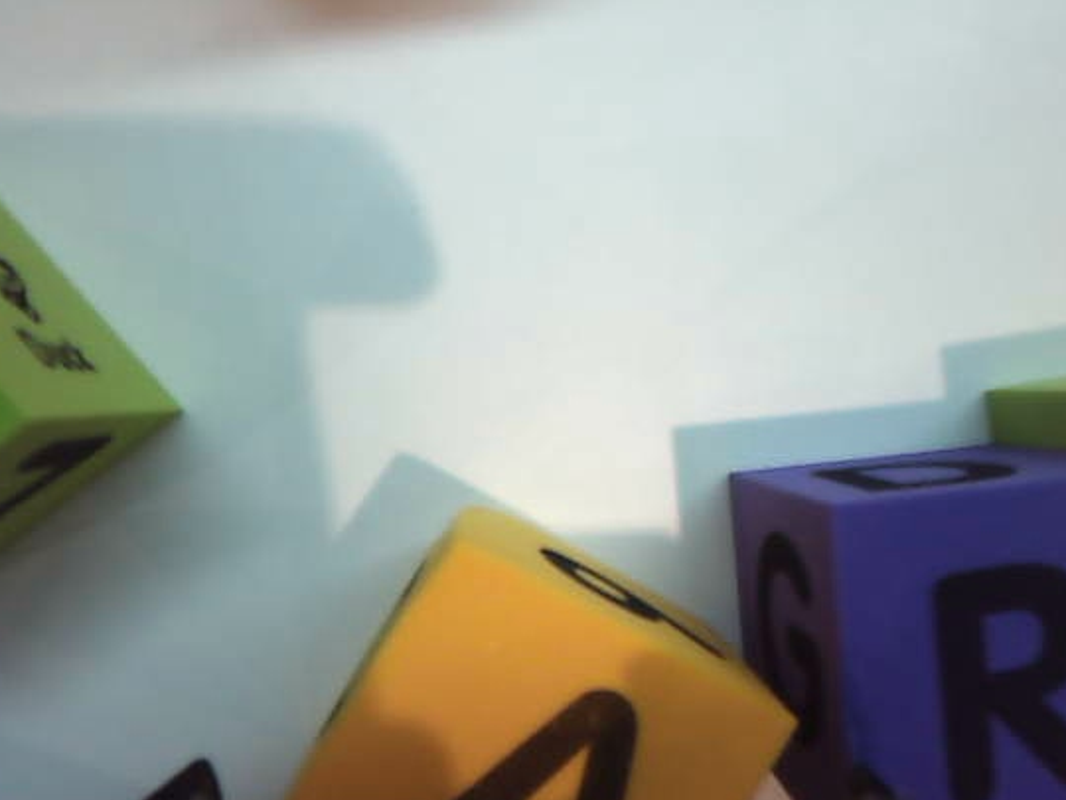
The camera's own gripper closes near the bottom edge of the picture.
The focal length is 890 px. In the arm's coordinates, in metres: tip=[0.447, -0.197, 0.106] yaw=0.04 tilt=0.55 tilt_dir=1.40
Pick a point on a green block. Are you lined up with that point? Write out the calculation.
Green block: at (62, 398)
Going straight down, the gripper lands at: (526, 763)
Error right in the image ~ -0.057 m
Error up in the image ~ 0.042 m
Image right, in the arm's axes = (cos(yaw), sin(yaw)) = (cos(0.04), sin(0.04)) = (0.999, 0.040)
Image up, in the arm's axes = (-sin(yaw), cos(yaw)) = (-0.040, 0.999)
Move = error right * image right + error up * image up = -0.057 * (0.999, 0.040) + 0.042 * (-0.040, 0.999) = (-0.059, 0.040) m
Goal = tip + move = (0.447, -0.197) + (-0.059, 0.040) = (0.388, -0.157) m
Distance to move = sqrt((-0.059)**2 + 0.040**2) = 0.071 m
Lined up (within 0.02 m)? 0.071 >= 0.02, so no
